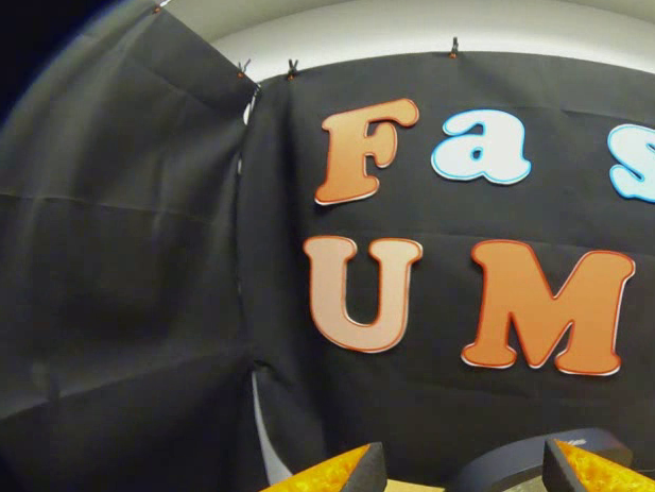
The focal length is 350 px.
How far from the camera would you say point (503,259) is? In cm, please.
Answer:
Close to 66 centimeters.
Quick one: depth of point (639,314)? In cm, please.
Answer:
That's 49 centimeters.
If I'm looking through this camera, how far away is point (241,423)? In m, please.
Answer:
That's 0.91 meters.
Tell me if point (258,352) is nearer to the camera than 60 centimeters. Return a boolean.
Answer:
False
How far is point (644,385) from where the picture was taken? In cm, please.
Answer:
Approximately 44 centimeters.
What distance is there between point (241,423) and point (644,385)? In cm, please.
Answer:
Around 114 centimeters, point to point.
